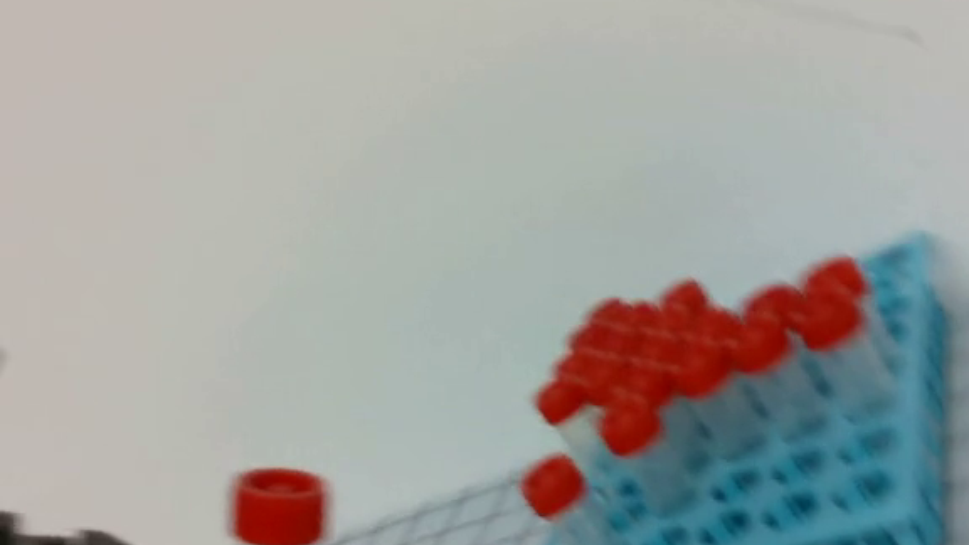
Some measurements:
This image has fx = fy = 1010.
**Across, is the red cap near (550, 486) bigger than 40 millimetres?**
Nope

